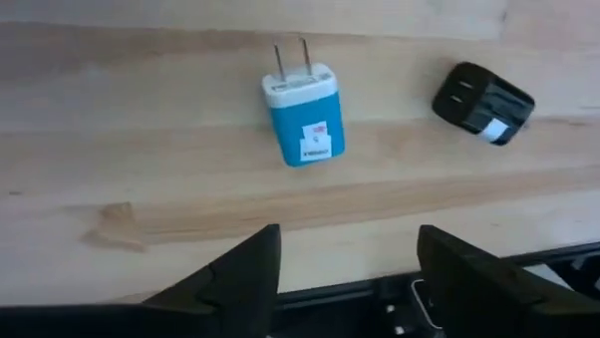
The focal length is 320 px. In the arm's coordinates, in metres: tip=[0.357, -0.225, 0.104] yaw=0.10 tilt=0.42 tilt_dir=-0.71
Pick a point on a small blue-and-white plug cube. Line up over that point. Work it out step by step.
Small blue-and-white plug cube: pixel (303, 118)
Going straight down, the gripper lands at: (307, 153)
Gap right in the image: about -0.001 m
Gap up in the image: about 0.018 m
Image right, in the arm's axes = (cos(yaw), sin(yaw)) = (cos(0.10), sin(0.10)) = (0.995, 0.100)
Image up, in the arm's axes = (-sin(yaw), cos(yaw)) = (-0.100, 0.995)
Move = gap right * image right + gap up * image up = -0.001 * (0.995, 0.100) + 0.018 * (-0.100, 0.995) = (-0.003, 0.018) m
New position = tip + move = (0.357, -0.225) + (-0.003, 0.018) = (0.354, -0.207) m
Distance to move = sqrt((-0.003)^2 + 0.018^2) = 0.018 m
Lined up before the move (within 0.02 m)? 0.018 < 0.02, so yes
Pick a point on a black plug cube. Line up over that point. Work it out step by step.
Black plug cube: pixel (482, 90)
Going straight down, the gripper lands at: (307, 153)
Gap right in the image: about 0.092 m
Gap up in the image: about 0.021 m
Image right, in the arm's axes = (cos(yaw), sin(yaw)) = (cos(0.10), sin(0.10)) = (0.995, 0.100)
Image up, in the arm's axes = (-sin(yaw), cos(yaw)) = (-0.100, 0.995)
Move = gap right * image right + gap up * image up = 0.092 * (0.995, 0.100) + 0.021 * (-0.100, 0.995) = (0.089, 0.030) m
New position = tip + move = (0.357, -0.225) + (0.089, 0.030) = (0.446, -0.195) m
Distance to move = sqrt(0.089^2 + 0.030^2) = 0.094 m
Lined up before the move (within 0.02 m)? 0.094 >= 0.02, so no
